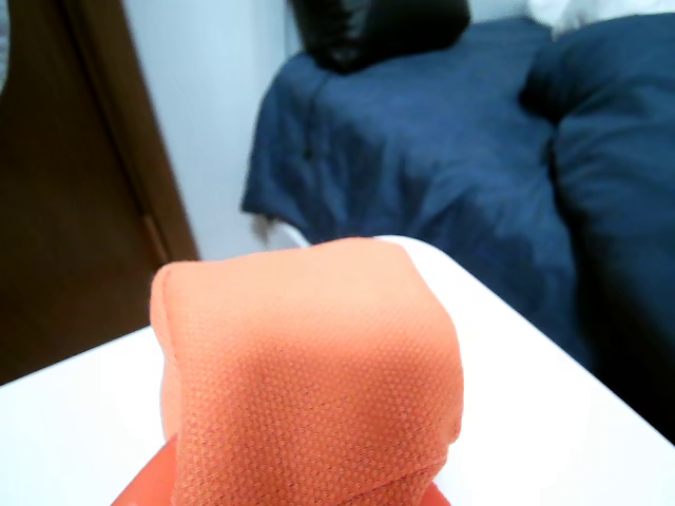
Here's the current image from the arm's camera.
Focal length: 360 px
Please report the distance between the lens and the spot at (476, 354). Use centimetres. ~14.7 cm
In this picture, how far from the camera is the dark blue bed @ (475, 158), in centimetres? ~38.3 cm
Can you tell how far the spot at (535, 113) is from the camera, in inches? ~17.5 in
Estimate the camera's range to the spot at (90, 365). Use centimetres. ~13.6 cm
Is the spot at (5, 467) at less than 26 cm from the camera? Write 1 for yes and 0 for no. 1
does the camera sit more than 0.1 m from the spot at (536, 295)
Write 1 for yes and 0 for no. 1
